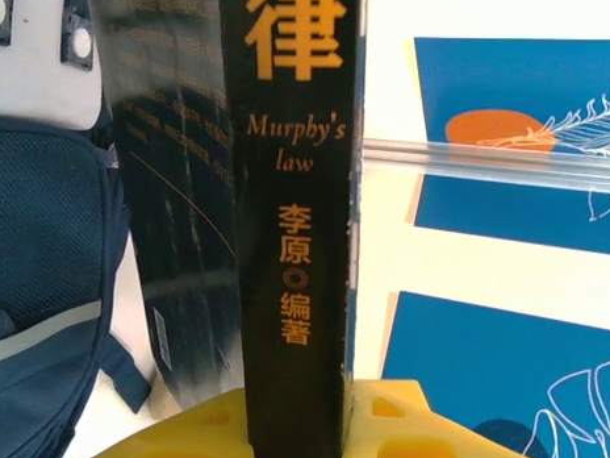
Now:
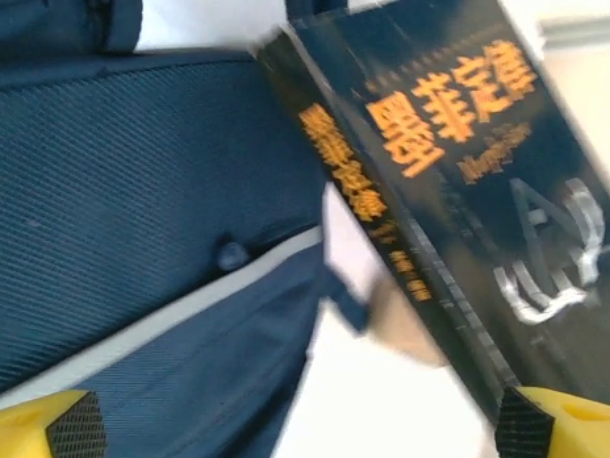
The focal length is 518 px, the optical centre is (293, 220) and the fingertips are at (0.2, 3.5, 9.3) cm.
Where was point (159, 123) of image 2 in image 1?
out of view
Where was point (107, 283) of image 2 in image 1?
out of view
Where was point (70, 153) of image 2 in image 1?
out of view
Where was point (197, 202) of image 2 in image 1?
out of view
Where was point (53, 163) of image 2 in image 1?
out of view
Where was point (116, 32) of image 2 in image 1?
out of view
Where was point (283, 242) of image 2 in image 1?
[56, 315]
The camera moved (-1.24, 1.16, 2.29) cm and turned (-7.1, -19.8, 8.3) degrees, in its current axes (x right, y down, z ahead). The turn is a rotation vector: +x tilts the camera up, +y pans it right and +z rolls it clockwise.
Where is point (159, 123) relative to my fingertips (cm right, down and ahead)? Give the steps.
Match in image 1: out of view, so can't triangulate
Depth by eye: about 19.5 cm
Right of the camera = (x - centre x) * depth / focal length = (159 - 293) * 19.5 / 518 = -5.0 cm
Down from the camera = (y - centre y) * depth / focal length = (123 - 220) * 19.5 / 518 = -3.7 cm
Offset = (right, down, depth) - fingertips = (-5.0, -3.7, 19.5) - (0.2, 3.5, 9.3) = (-5.2, -7.2, 10.2) cm
Between the fingers? no
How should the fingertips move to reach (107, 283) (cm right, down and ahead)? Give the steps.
Match in image 1: out of view, so can't triangulate
Depth by eye: about 19.0 cm
Right of the camera = (x - centre x) * depth / focal length = (107 - 293) * 19.0 / 518 = -6.8 cm
Down from the camera = (y - centre y) * depth / focal length = (283 - 220) * 19.0 / 518 = 2.3 cm
Offset = (right, down, depth) - fingertips = (-6.8, 2.3, 19.0) - (0.2, 3.5, 9.3) = (-7.0, -1.2, 9.7) cm
Between the fingers? no
